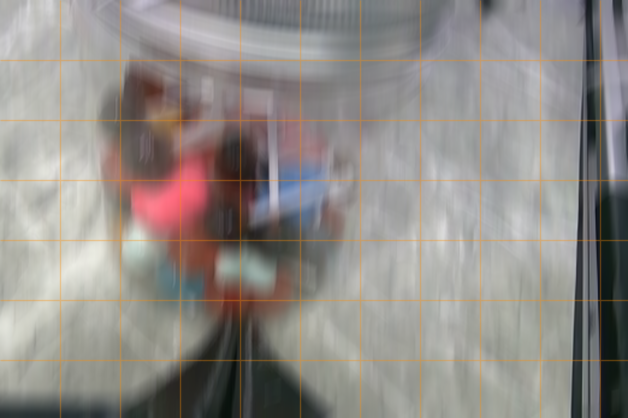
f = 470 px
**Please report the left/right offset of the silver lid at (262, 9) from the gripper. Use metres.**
0.006m to the right

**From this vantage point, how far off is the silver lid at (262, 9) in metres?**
0.075m

